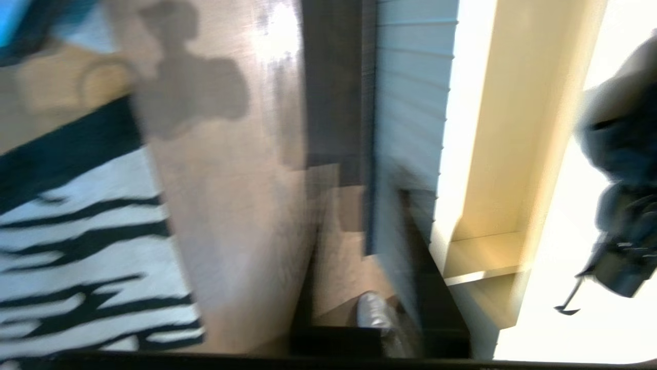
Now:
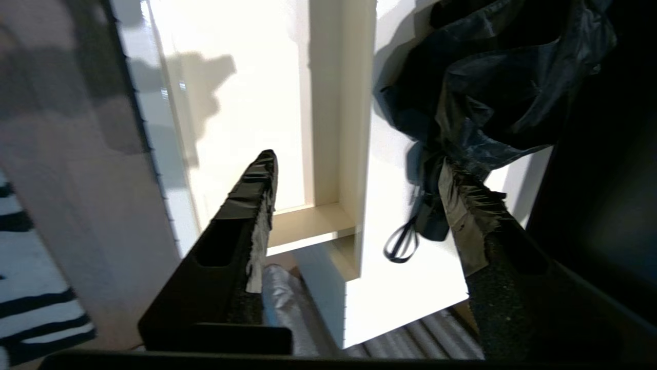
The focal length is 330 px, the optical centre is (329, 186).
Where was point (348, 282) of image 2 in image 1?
[501, 330]
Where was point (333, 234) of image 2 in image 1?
[482, 274]
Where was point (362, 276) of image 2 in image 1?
[517, 324]
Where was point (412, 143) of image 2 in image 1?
[612, 185]
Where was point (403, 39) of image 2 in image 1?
[632, 68]
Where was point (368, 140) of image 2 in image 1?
[563, 178]
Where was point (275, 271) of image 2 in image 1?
[373, 299]
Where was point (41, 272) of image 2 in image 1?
[170, 276]
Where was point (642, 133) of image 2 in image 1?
out of view
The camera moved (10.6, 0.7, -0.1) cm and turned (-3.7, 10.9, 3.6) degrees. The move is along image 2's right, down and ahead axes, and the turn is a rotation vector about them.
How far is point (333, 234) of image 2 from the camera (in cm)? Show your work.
Same point in image 1: (482, 274)
Lens distortion: small
Corrected for the turn = (482, 274) rotated by (3.7, -10.9, -3.6) degrees = (414, 239)
Disparity in x = 414 − 333 = 81 px
Pixels from centre = 414 − 329 = 85 px
Depth = (focal length × move right − pixels from centre × move ahead) / disparity = (330 × 10.6 − 85 × (-0.1)) / 81 = (3498 − (-8.5)) / 81 = 3506.5 / 81 = 43.3 cm
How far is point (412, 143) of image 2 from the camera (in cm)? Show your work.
Same point in image 1: (612, 185)
Lens distortion: small
Corrected for the turn = (612, 185) rotated by (3.7, -10.9, -3.6) degrees = (517, 151)
Disparity in x = 517 − 412 = 105 px
Pixels from centre = 517 − 329 = 188 px
Depth = (focal length × move right − pixels from centre × move ahead) / disparity = (330 × 10.6 − 188 × (-0.1)) / 105 = (3498 − (-18.8)) / 105 = 3516.8 / 105 = 33.5 cm
